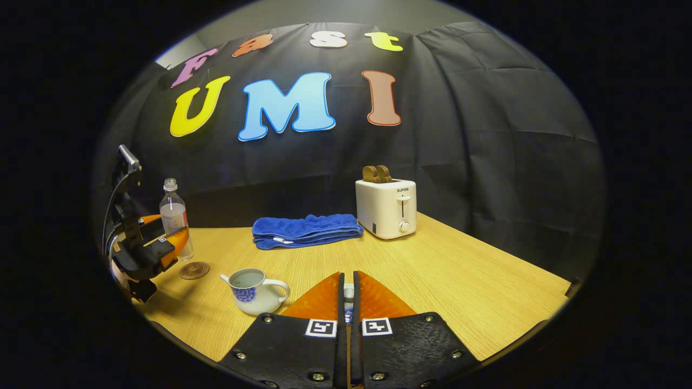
Between the folded blue towel @ [305, 229] and the table @ [459, 281], the distance is 43.3 cm.
Of the table @ [459, 281] and the white toaster @ [387, 207], the one in front from the camera's view is the table.
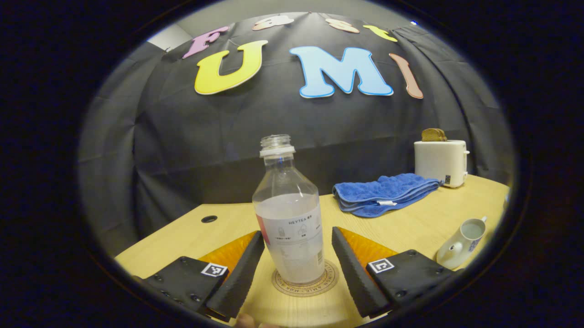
Between the surface at [280, 110] and the surface at [263, 206], the distance is 38.1 cm.
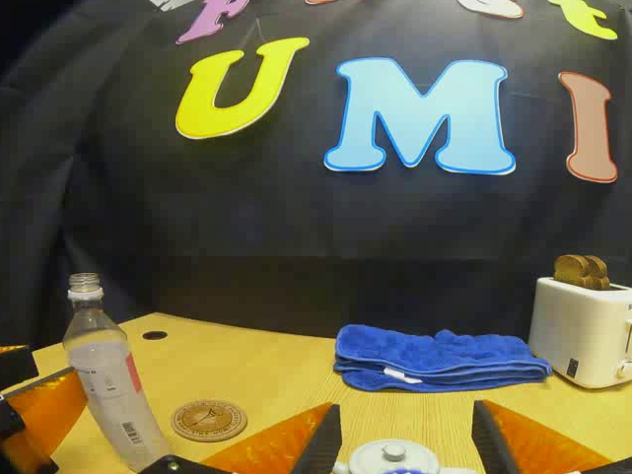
Between the coaster @ [209, 421] and the blue towel @ [436, 359], the distance is 34.6 cm.
